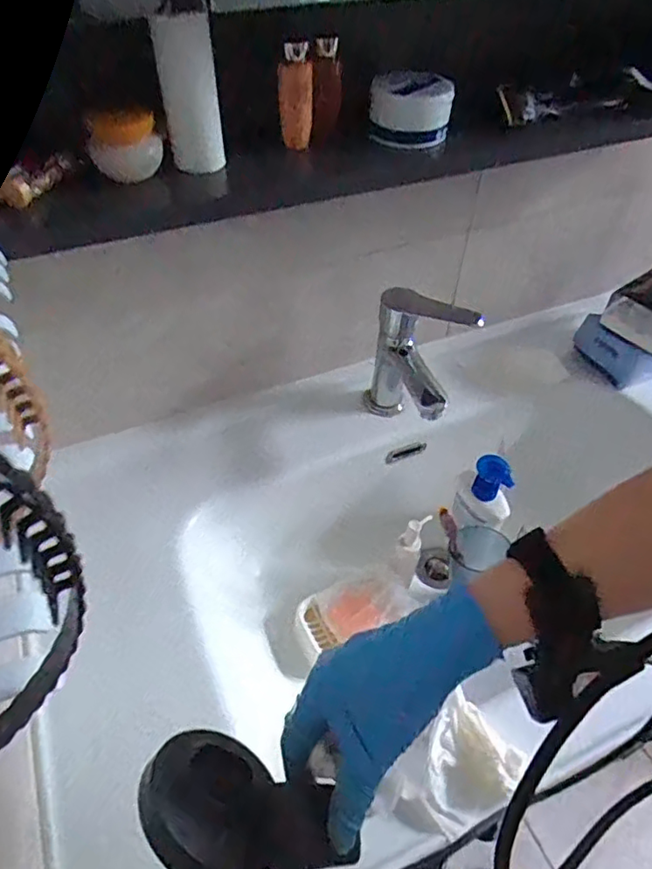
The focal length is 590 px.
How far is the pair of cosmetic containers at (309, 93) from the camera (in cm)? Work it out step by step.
Edges: (301, 41), (304, 151)
True size ≈ 8.8 cm
Size in the image = √((304 - 301)² + (151 - 41)²) = 110 px
Depth = focal length × true size / size in the image = 590 × 8.8 / 110 = 47.2 cm
